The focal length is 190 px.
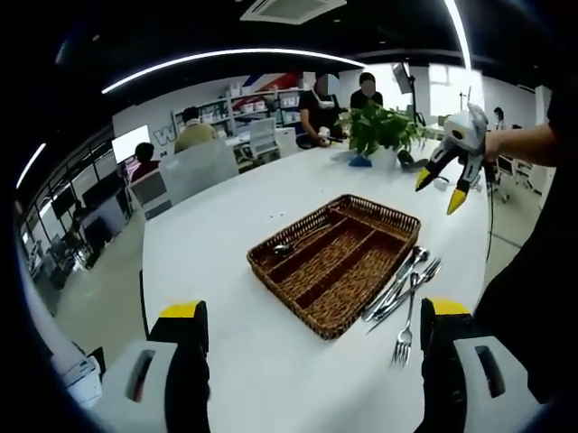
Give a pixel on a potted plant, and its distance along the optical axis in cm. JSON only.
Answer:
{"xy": [384, 126], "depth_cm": 67.9}

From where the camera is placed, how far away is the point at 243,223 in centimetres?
59.4

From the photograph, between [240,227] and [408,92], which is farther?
[408,92]

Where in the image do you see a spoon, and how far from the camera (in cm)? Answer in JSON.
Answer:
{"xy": [420, 255], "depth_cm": 37.7}

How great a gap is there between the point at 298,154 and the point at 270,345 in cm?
119.6

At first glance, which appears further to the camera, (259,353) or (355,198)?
(355,198)

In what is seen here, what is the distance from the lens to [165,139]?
322.4 centimetres

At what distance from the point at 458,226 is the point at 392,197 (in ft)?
0.851

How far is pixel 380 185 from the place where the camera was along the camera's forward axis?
0.707 meters

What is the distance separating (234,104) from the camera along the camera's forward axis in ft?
12.480

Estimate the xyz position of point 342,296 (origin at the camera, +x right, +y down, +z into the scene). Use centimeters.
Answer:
(6.9, 13.8, 33.0)

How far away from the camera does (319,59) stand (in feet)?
13.202

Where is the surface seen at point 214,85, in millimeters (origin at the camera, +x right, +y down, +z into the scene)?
(-2211, -3313, 3345)

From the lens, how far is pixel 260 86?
4026 millimetres

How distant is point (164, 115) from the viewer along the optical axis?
116.64 inches

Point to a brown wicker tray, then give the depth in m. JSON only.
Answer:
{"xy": [384, 213], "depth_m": 0.491}

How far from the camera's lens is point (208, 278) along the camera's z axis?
406mm

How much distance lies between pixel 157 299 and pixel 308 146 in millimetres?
1784

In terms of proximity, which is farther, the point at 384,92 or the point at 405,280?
the point at 384,92

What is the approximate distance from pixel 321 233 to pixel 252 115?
474.2 cm
